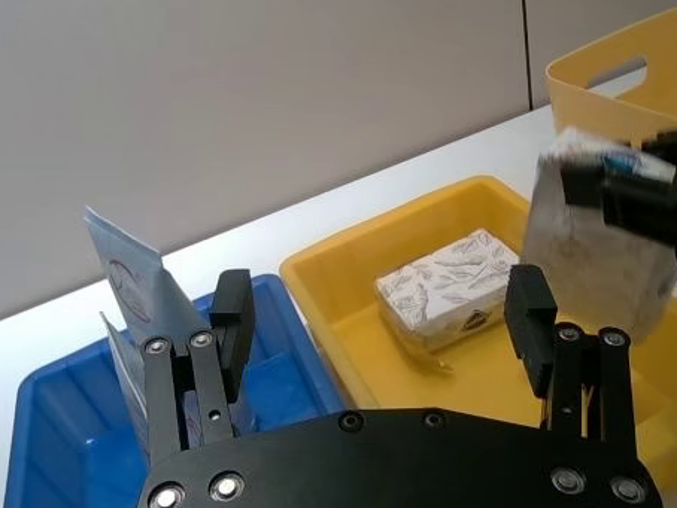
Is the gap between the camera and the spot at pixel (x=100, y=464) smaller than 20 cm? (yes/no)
No.
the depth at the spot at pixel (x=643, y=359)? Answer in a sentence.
The spot at pixel (x=643, y=359) sits about 33.8 cm away.
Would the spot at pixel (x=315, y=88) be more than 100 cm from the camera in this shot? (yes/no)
No.
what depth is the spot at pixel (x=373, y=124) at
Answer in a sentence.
Its depth is about 62.2 cm.
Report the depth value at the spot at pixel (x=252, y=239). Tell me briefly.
58.5 cm.
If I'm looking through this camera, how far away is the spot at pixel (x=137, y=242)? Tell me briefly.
Somewhere near 27.9 cm.
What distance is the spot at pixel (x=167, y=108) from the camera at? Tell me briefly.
About 51.7 cm from the camera.
